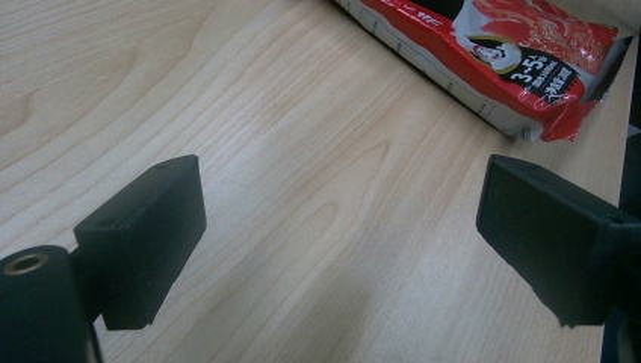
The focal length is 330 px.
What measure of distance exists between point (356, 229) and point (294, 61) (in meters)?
0.107

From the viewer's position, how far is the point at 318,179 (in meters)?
0.153

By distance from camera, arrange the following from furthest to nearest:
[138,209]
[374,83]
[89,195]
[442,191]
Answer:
[374,83] → [442,191] → [89,195] → [138,209]

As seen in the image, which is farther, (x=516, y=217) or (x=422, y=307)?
(x=422, y=307)

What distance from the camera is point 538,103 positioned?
166 mm

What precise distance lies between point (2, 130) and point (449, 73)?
0.708ft

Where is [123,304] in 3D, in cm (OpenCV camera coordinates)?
(-3.9, 2.4, 6.4)

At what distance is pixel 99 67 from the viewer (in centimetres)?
15.8

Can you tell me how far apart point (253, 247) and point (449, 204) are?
0.097m

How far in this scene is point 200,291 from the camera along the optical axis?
4.60 inches

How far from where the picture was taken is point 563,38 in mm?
195

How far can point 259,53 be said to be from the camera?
0.187 meters

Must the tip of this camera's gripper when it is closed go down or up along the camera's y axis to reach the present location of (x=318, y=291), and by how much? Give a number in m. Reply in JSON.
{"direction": "down", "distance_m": 0.047}

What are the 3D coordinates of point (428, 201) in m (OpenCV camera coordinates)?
(0.053, 0.010, 0.160)

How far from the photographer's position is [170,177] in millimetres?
78

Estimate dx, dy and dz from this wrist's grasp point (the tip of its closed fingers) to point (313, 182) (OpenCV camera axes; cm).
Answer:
(-0.8, 0.5, 4.4)

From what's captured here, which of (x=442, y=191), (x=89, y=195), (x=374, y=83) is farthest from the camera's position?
(x=374, y=83)

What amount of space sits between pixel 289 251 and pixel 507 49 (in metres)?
0.169

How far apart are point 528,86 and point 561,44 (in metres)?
0.049

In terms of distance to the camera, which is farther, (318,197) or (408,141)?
(408,141)

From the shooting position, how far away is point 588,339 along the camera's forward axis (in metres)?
0.140

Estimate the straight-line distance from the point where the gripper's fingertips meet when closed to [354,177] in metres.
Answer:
0.051

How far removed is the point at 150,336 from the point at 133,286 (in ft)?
0.182

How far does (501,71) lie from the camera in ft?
0.583

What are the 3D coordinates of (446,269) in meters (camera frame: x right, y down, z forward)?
(0.055, 0.039, 0.143)

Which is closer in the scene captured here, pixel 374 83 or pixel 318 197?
pixel 318 197

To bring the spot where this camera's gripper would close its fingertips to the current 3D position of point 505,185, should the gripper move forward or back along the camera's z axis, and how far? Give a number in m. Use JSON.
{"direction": "back", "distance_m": 0.031}
